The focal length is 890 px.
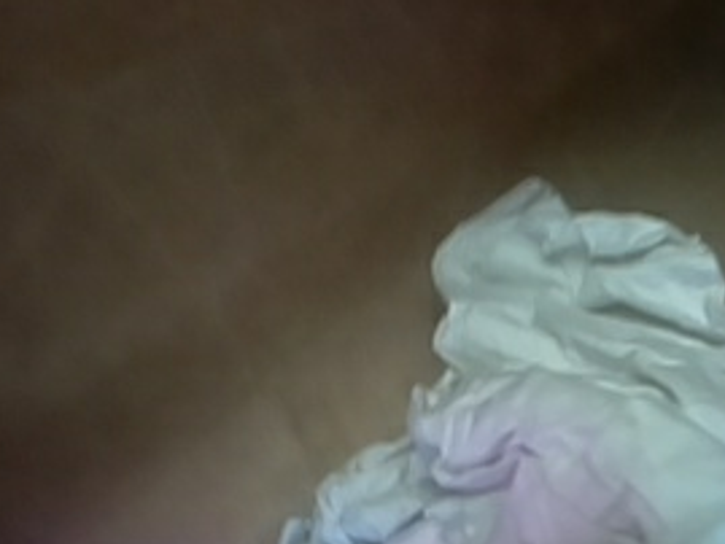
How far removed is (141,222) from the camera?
79mm

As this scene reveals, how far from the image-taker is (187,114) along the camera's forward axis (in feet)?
0.256

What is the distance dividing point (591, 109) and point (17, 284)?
0.062 meters

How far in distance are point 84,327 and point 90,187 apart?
0.040ft

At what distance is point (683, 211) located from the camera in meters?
0.100

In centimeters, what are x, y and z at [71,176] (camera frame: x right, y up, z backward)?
(-2.3, 0.8, -7.5)

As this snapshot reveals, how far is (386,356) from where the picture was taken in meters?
0.091

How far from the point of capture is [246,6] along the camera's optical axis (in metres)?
0.075

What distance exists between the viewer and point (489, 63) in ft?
0.303

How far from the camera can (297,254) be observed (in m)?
0.087

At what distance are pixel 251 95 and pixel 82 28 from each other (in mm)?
16

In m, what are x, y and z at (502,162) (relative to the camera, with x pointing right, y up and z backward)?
(0.015, 0.012, -0.096)

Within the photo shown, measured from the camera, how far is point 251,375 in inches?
3.43

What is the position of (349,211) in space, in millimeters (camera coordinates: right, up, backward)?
(-1, 6, -89)

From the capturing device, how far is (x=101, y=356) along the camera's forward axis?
80mm
